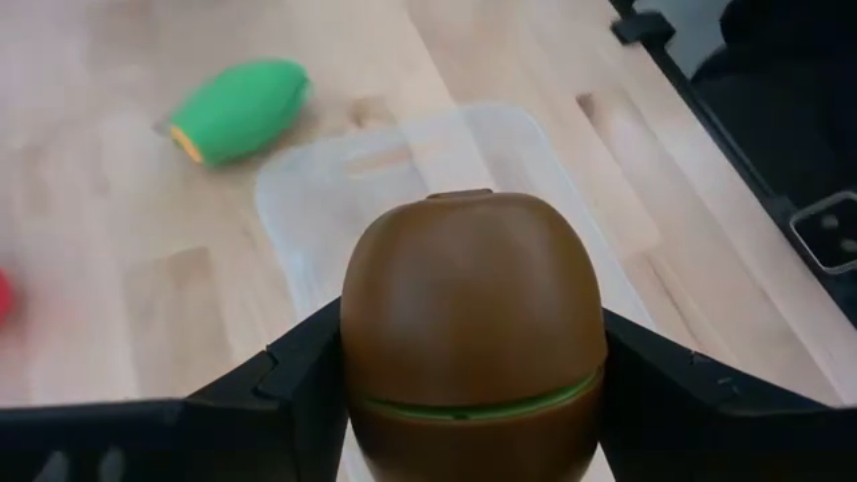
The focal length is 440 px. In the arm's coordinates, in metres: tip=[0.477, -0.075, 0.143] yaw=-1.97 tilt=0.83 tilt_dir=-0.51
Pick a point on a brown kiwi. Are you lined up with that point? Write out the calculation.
Brown kiwi: pixel (466, 295)
Going straight down, the gripper lands at: (472, 321)
Error right in the picture ≈ -0.009 m
Error up in the picture ≈ -0.009 m (as if seen from straight overhead; perspective puts the point's pixel above the landing spot)
Picture right, in the arm's axes = (cos(yaw), sin(yaw)) = (cos(-1.97), sin(-1.97)) = (-0.389, -0.921)
Picture up, in the arm's axes = (-sin(yaw), cos(yaw)) = (0.921, -0.389)
Move = error right × picture right + error up × picture up = -0.009 × (-0.389, -0.921) + (-0.009) × (0.921, -0.389) = (-0.005, 0.012) m
Target = tip + move = (0.477, -0.075) + (-0.005, 0.012) = (0.472, -0.063) m
Distance to move = √((-0.005)² + 0.012²) = 0.013 m
Lined up (within 0.02 m)? 0.013 < 0.02, so yes
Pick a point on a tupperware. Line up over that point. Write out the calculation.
Tupperware: pixel (442, 159)
Going straight down, the gripper lands at: (472, 321)
Error right in the picture ≈ 0.012 m (as if seen from straight overhead; perspective puts the point's pixel left of the landing spot)
Error up in the picture ≈ 0.153 m
Picture right, in the arm's axes = (cos(yaw), sin(yaw)) = (cos(-1.97), sin(-1.97)) = (-0.389, -0.921)
Picture up, in the arm's axes = (-sin(yaw), cos(yaw)) = (0.921, -0.389)
Move = error right × picture right + error up × picture up = 0.012 × (-0.389, -0.921) + 0.153 × (0.921, -0.389) = (0.136, -0.071) m
Target = tip + move = (0.477, -0.075) + (0.136, -0.071) = (0.613, -0.146) m
Distance to move = √(0.136² + (-0.071)²) = 0.153 m
Lined up before the move (within 0.02 m)? 0.153 ≥ 0.02, so no
